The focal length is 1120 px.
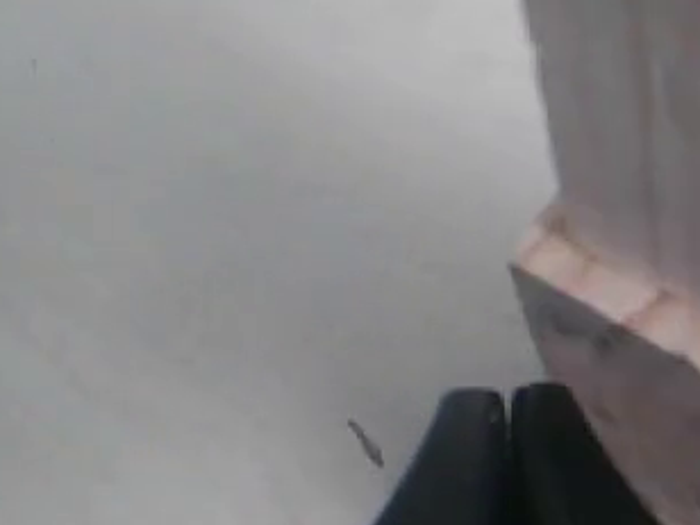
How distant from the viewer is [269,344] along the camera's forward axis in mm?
279

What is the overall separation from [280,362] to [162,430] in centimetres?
3.1

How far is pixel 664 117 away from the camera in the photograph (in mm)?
75

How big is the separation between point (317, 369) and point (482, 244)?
50 mm

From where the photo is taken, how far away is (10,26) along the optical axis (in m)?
0.361

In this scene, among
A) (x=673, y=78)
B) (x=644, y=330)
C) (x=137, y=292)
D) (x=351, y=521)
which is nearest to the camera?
(x=673, y=78)

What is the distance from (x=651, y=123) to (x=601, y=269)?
27 millimetres

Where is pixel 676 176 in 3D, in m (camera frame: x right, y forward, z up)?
(0.024, 0.081, 0.006)

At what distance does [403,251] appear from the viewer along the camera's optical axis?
28.1cm

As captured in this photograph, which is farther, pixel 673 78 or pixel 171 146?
pixel 171 146

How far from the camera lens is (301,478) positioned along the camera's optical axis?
260mm

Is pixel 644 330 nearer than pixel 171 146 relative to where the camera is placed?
Yes

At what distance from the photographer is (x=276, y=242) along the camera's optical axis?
11.55 inches

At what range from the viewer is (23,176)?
1.077 ft

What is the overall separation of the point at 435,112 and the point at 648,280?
0.672 ft

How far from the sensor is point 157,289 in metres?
0.296

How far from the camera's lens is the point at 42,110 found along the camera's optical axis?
34.0 cm

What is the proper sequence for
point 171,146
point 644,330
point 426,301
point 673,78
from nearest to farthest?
point 673,78, point 644,330, point 426,301, point 171,146

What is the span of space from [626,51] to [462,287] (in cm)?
20.1

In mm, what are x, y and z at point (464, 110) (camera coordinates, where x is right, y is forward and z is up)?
(30, 297, 41)

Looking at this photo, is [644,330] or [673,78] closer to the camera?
[673,78]

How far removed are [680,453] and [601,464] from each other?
0.079ft

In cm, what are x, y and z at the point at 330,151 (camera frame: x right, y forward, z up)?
(-0.5, 30.2, 3.0)
